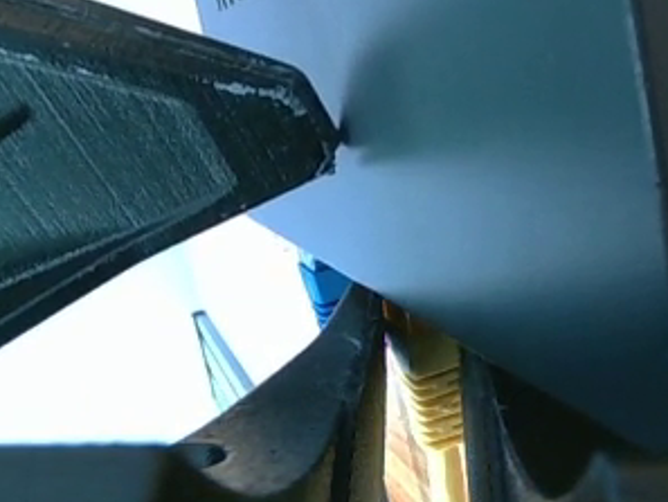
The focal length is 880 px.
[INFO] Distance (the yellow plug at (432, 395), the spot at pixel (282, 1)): 6.2 cm
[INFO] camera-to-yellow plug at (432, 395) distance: 13.3 cm
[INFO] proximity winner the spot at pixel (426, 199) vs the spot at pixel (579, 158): The spot at pixel (579, 158)
